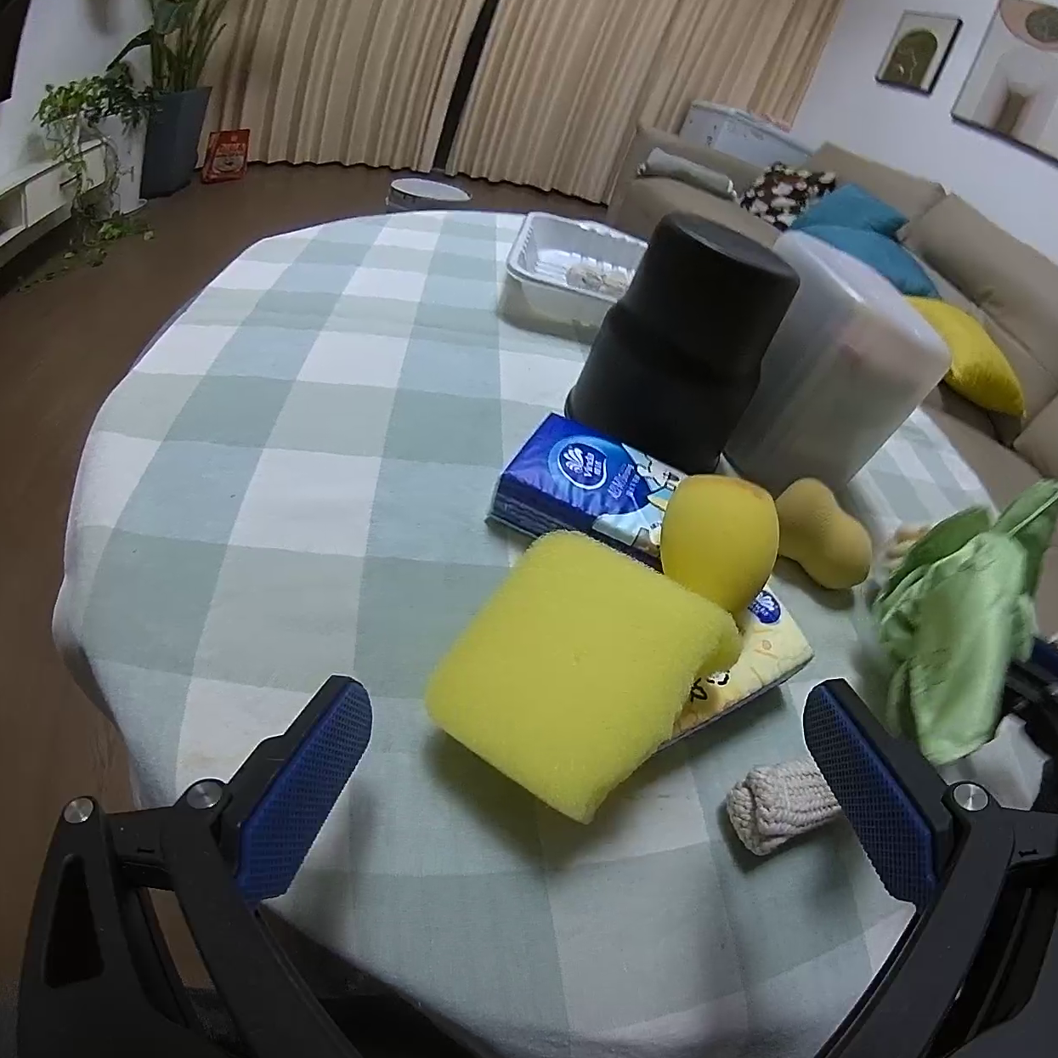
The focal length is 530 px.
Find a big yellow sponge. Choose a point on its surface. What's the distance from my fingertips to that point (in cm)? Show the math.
Where the fingertips would meet: at (584, 670), depth ≈ 13.1 cm
Big yellow sponge: at (568, 679), depth ≈ 12.2 cm
Forward = object depth - fingertip depth = 12.2 - 13.1 = -0.9 cm
Right of the fingertips ≈ -0.4 cm
Down from the fingertips ≈ 0.0 cm
Straight-line distance = sqrt(forward^2 + right^2 + down^2) = sqrt((-0.9)^2 + (-0.4)^2 + 0.0^2) = 1.0 cm
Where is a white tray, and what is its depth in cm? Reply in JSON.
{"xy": [540, 299], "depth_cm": 31.7}
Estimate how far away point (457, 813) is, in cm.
12.8
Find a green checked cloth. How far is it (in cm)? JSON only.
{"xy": [285, 483], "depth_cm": 18.3}
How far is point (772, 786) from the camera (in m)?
0.137
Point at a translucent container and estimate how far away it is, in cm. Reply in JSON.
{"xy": [851, 360], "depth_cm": 21.6}
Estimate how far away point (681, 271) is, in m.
0.192
